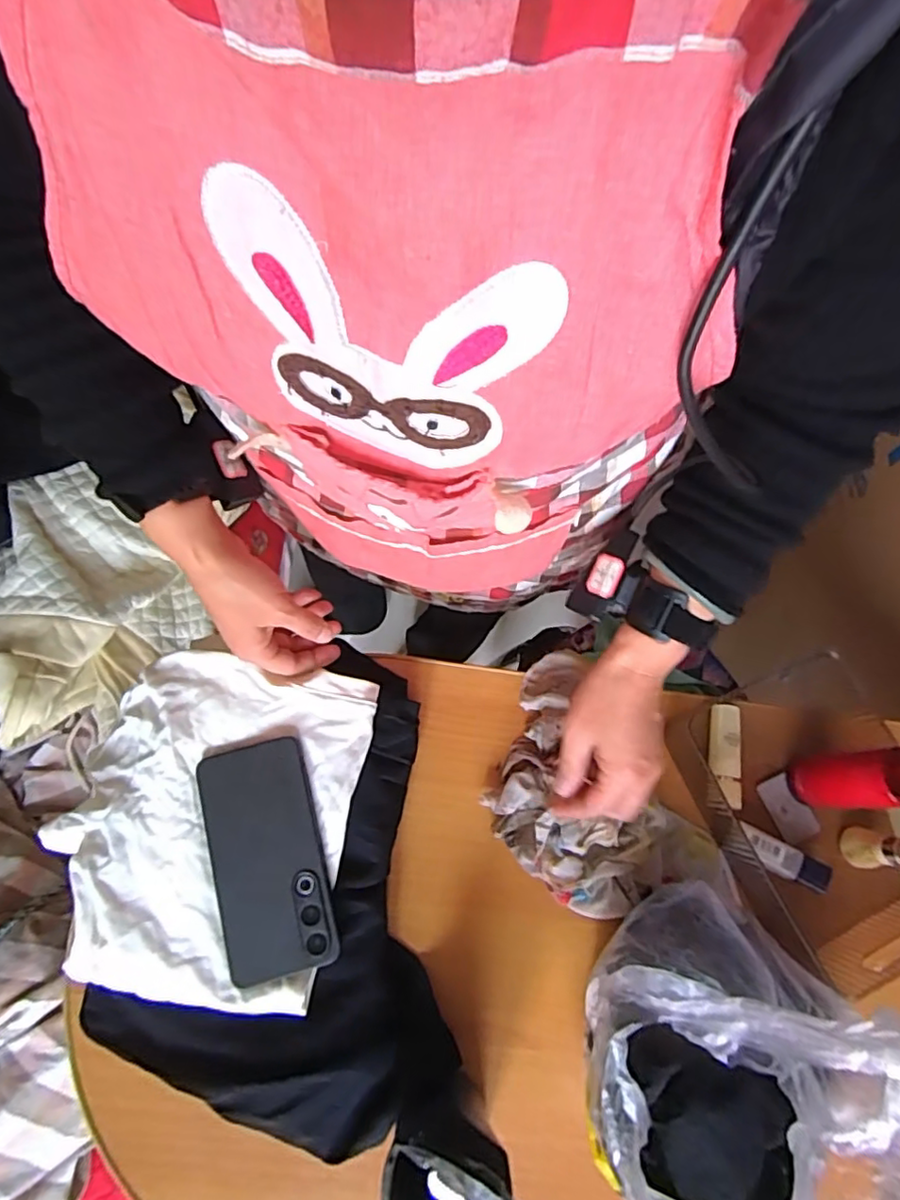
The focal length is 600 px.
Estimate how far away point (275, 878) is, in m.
0.44
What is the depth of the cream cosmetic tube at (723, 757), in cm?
53.3
